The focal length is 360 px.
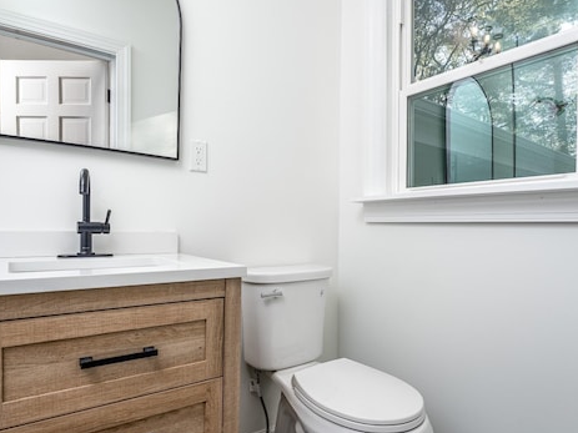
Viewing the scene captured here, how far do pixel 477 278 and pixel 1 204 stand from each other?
1557 millimetres

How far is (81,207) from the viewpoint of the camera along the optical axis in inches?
43.9

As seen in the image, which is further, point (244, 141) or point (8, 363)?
point (244, 141)

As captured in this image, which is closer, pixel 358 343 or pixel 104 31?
pixel 104 31

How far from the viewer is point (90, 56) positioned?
3.83 feet

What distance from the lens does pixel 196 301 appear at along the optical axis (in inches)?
34.7

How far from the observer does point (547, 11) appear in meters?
1.28

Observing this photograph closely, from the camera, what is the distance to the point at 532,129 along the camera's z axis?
4.21ft

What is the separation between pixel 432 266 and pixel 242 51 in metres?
1.16

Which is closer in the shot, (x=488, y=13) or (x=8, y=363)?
(x=8, y=363)

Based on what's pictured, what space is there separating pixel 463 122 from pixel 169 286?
50.2 inches

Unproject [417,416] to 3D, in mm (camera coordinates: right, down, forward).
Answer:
(352, 554, 999)

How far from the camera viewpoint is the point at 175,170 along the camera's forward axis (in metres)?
1.32

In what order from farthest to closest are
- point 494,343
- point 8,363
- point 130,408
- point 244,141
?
point 244,141 → point 494,343 → point 130,408 → point 8,363

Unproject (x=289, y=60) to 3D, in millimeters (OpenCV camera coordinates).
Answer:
(-7, -700, 1672)

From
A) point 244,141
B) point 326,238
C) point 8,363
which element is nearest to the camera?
point 8,363

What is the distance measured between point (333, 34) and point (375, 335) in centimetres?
146

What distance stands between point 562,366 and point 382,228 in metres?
0.77

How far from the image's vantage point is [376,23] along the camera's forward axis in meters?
1.69

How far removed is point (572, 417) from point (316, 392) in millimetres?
753

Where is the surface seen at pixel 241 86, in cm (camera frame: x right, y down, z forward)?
(-20, -53, 151)

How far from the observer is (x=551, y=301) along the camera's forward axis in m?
1.16

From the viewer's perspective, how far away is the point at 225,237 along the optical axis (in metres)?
1.43
